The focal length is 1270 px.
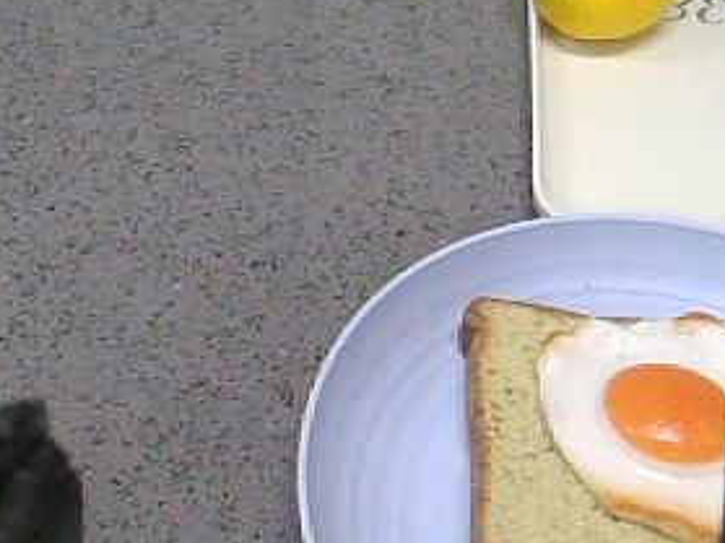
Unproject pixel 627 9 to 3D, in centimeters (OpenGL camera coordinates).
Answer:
(11.6, 11.5, -54.7)

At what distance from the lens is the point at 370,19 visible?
1.905ft

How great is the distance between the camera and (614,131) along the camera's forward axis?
52.8 cm

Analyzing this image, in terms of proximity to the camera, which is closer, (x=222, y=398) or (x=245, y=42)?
(x=222, y=398)

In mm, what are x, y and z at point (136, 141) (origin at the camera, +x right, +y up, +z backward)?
(-89, 51, -504)

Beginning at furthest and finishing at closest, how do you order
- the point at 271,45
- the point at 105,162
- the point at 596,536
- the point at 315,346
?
the point at 271,45
the point at 105,162
the point at 315,346
the point at 596,536

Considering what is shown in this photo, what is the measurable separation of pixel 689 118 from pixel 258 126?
18.4 centimetres

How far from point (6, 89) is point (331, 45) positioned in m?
0.14

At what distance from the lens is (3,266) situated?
0.45m

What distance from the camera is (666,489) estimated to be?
356mm

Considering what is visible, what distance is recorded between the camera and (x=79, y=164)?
492mm

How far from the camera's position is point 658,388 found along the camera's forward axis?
376 mm

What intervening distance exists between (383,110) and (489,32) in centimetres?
8.1

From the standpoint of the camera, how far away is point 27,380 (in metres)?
0.41

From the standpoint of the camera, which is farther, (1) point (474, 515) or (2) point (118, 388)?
(2) point (118, 388)

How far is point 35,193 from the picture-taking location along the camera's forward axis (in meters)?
0.48

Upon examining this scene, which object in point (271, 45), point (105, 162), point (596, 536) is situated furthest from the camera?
point (271, 45)

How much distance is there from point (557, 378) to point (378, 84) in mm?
201

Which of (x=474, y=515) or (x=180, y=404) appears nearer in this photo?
(x=474, y=515)

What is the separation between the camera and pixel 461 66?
21.96 inches

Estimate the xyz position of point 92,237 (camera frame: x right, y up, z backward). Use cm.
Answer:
(-9.7, 1.2, -46.4)

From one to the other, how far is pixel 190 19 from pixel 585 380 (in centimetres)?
27.8

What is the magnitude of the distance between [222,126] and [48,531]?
0.42 m
